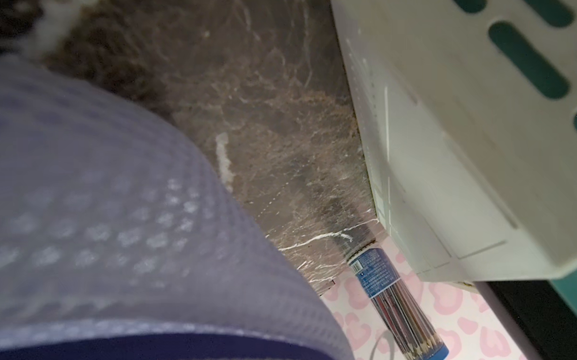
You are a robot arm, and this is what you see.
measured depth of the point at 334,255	41.6 centimeters
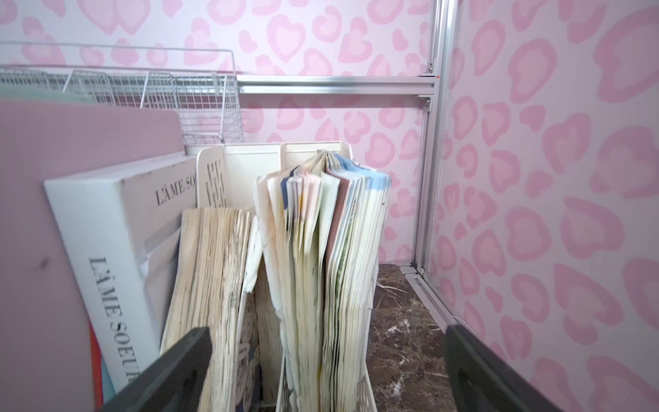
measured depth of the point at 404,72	52.2 centimeters
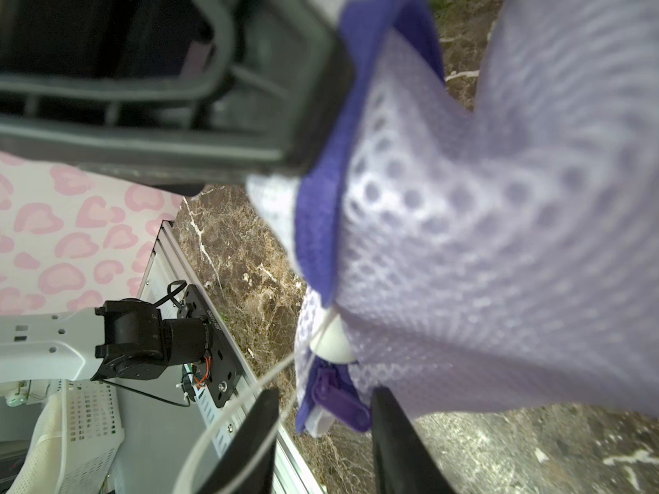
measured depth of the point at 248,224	41.7 centimeters
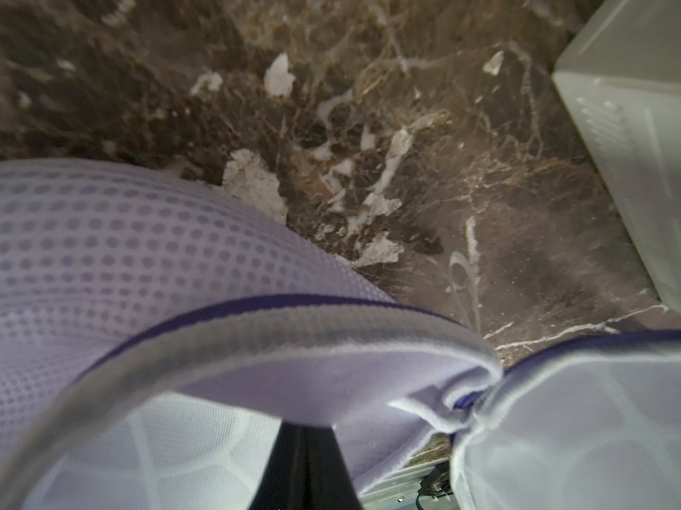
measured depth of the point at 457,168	11.7 centimeters
